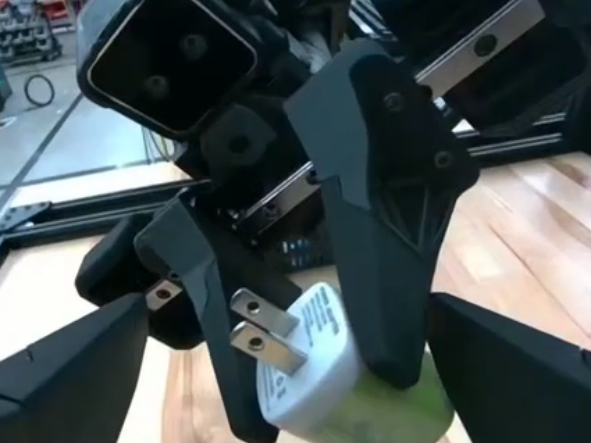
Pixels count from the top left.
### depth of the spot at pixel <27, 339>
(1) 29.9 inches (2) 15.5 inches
2

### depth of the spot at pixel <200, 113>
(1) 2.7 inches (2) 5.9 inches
2

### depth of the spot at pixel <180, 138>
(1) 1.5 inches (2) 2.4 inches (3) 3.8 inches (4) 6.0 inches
4

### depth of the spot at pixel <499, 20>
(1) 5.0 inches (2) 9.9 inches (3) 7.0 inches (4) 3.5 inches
1

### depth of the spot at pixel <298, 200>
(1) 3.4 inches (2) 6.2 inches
2

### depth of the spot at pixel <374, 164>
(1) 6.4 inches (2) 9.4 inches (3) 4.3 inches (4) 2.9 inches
3

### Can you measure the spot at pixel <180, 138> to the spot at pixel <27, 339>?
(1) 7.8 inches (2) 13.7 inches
2

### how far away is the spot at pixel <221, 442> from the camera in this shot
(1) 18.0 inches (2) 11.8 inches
2

